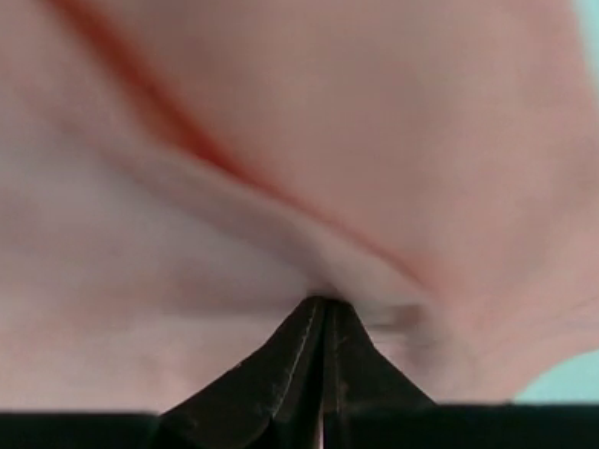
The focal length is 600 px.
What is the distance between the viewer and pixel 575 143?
5.51 inches

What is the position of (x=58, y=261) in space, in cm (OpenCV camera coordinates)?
(-5.3, 0.8, 13.8)

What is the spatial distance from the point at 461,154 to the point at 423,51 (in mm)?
27

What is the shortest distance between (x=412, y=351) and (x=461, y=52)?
0.088 meters

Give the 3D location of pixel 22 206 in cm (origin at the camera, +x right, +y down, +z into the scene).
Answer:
(-5.7, -0.4, 12.9)

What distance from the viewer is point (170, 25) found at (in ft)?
0.374

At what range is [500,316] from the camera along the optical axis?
0.170m

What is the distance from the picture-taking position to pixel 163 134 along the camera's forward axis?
125 mm

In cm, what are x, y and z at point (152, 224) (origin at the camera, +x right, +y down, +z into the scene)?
(-3.2, 0.0, 13.6)

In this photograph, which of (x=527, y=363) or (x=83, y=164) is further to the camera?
(x=527, y=363)

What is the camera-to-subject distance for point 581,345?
0.614 feet

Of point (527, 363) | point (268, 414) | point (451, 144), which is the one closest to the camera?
point (268, 414)

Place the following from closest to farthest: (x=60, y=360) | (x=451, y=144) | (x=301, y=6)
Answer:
(x=301, y=6) < (x=451, y=144) < (x=60, y=360)

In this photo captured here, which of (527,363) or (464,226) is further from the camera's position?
(527,363)

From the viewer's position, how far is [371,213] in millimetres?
144

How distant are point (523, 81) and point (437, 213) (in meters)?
0.037

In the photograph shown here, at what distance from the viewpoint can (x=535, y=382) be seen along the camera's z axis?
0.647 ft

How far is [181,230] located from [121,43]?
0.042 m

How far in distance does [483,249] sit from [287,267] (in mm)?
52

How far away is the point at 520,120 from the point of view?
0.440 feet

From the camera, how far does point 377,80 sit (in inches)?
4.91

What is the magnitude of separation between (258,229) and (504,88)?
0.063 meters
